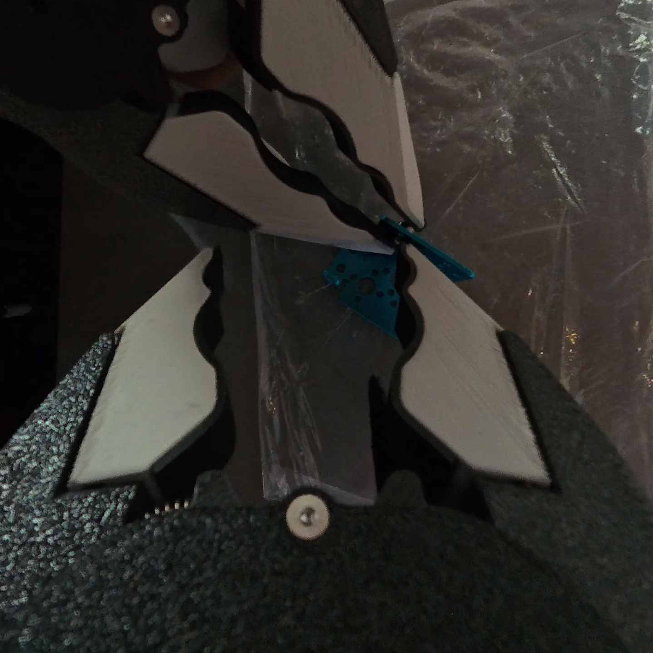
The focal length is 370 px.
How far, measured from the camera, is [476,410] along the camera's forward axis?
7.5cm

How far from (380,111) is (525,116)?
3.50 inches

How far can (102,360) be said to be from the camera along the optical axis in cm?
8.2

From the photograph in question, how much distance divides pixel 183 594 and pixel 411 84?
0.604 ft

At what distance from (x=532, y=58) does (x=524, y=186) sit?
2.17 inches

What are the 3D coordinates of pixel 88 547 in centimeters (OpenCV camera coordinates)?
(-3.4, 3.1, 5.5)

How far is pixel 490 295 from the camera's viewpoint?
0.163 meters

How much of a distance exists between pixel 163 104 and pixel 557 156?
0.515ft

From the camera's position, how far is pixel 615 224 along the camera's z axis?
155 mm

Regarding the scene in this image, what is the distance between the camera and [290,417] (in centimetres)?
17.7

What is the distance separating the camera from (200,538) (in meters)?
0.053

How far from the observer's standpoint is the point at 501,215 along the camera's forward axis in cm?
15.8

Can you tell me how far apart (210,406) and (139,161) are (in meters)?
0.073

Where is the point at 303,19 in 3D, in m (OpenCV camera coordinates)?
(-0.006, -0.077, 0.082)

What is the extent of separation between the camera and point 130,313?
0.177 meters

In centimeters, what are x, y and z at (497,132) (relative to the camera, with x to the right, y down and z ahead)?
(7.5, -8.6, 15.3)

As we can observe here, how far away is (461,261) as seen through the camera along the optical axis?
0.532 feet
